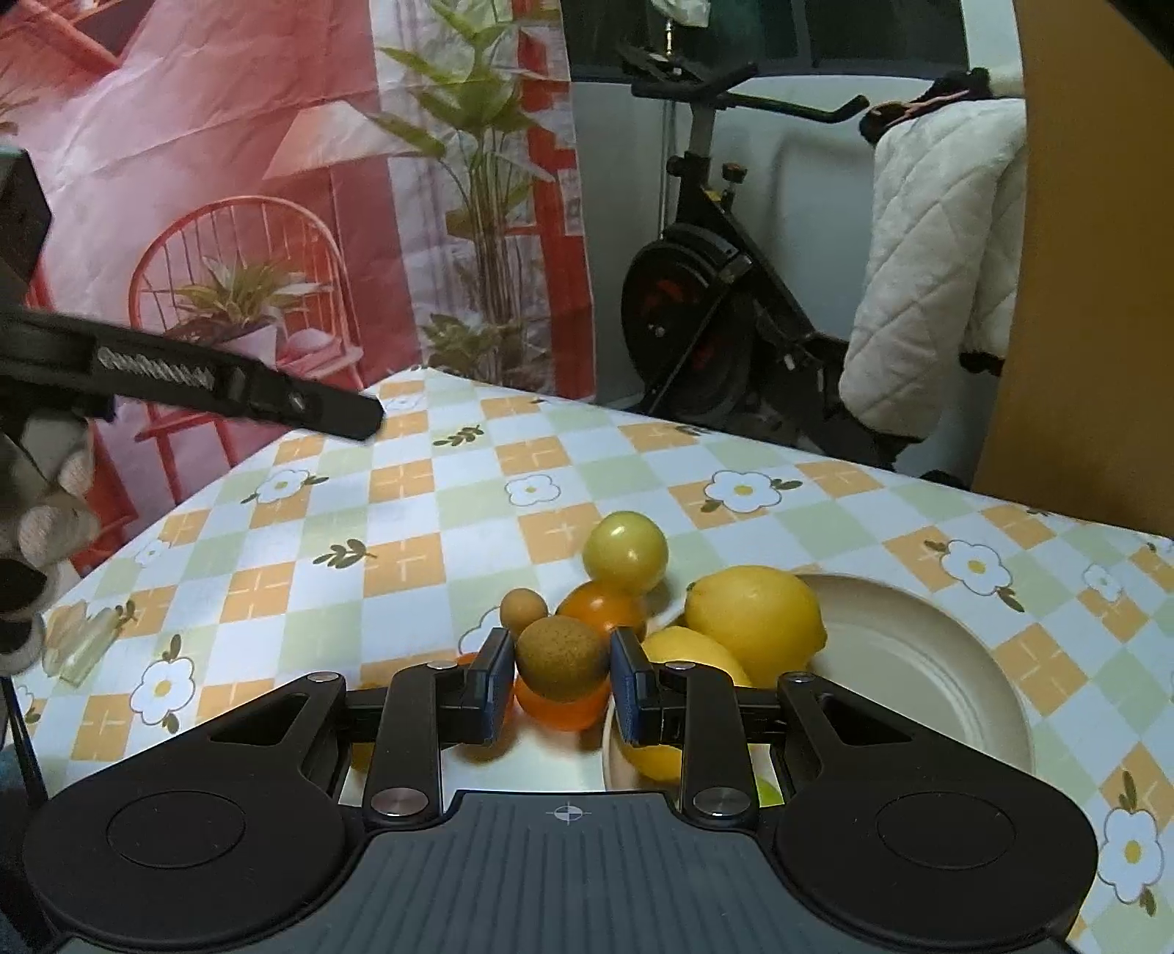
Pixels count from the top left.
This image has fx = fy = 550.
1. quick one: does the beige plate at <894, 647> move right or left to get to the small round brown fruit at <560, 654>?
Left.
2. Assess: is the small round brown fruit at <560, 654> narrow enough for a finger spread of 10 mm? Yes or no?
No.
3. The small round brown fruit at <560, 654> is where the beige plate at <894, 647> needs to go. Does it have to move closer to the camera or farther from the camera?
Closer.
